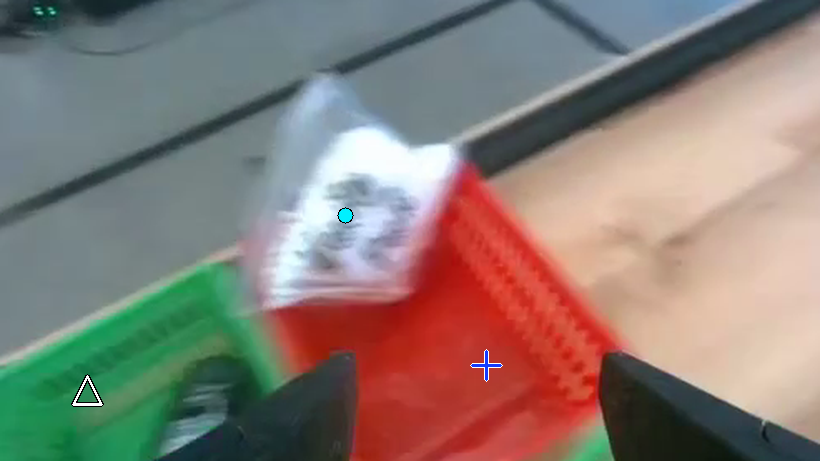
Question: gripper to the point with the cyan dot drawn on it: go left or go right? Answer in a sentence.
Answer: With the gripper as reference, the point with the cyan dot drawn on it sits to the left.

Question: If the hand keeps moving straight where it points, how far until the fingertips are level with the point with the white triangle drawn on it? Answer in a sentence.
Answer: For the fingertips to be even with the point with the white triangle drawn on it, the arm must advance 11 cm.

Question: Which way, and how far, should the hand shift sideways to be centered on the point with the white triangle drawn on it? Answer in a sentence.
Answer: Measured left/right from the fingertips, the point with the white triangle drawn on it sits 17 cm left.

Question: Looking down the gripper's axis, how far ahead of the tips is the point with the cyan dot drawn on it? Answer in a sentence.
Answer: Depth-wise, along the approach, the point with the cyan dot drawn on it lies in front of the fingers by 12 cm.

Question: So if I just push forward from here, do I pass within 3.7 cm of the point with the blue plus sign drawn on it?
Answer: No

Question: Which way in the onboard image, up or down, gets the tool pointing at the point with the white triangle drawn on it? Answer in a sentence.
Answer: To point right at the point with the white triangle drawn on it, the image-frame shift for the gripper is down.

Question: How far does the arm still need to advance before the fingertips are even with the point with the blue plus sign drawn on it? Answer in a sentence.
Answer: Only counting the approach direction, the point with the blue plus sign drawn on it is forward of the fingertip plane by 14 cm.

